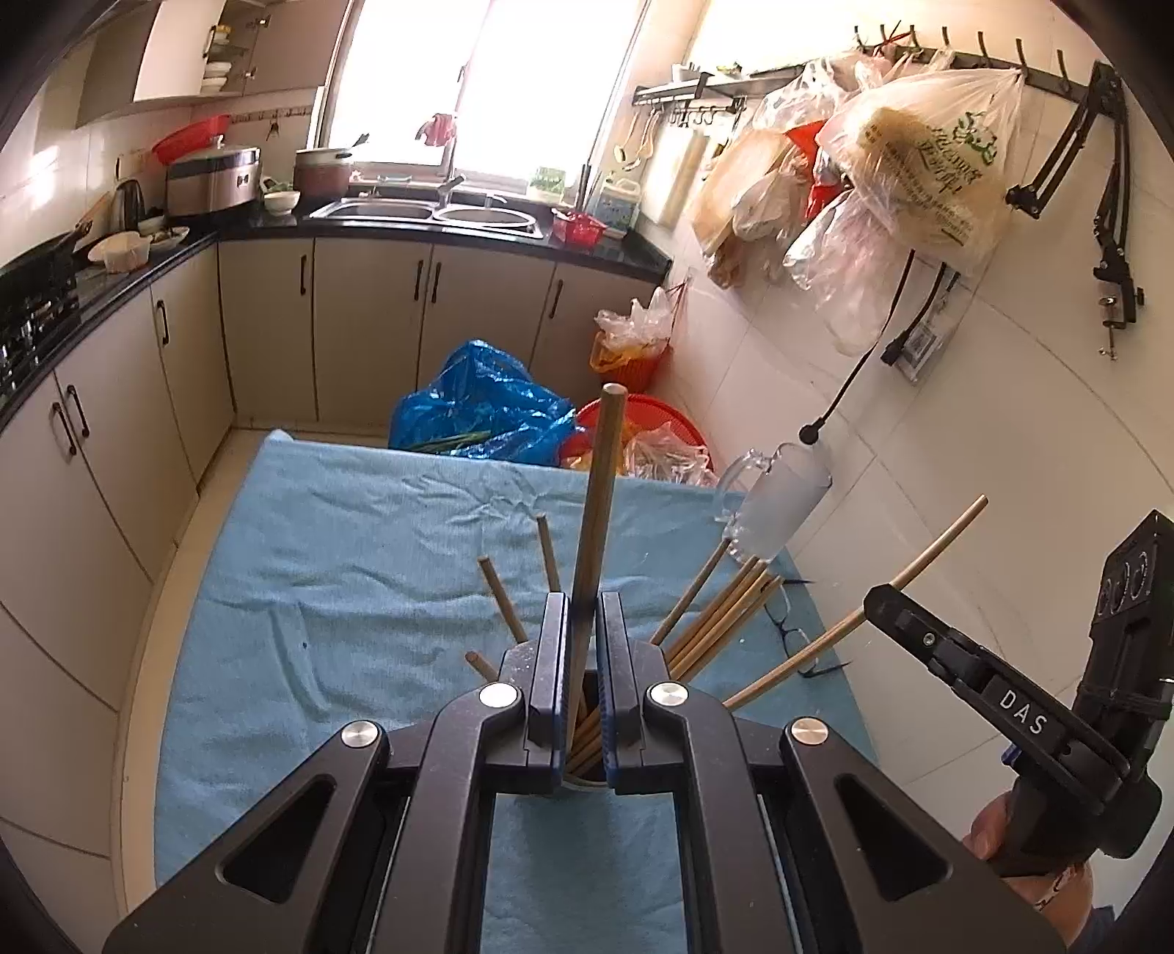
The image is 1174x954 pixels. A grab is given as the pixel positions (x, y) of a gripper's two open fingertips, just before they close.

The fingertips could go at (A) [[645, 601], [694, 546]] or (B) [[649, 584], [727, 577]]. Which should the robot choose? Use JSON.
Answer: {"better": "B", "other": "slips"}

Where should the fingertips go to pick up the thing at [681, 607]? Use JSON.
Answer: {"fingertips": [[657, 576], [719, 615]]}

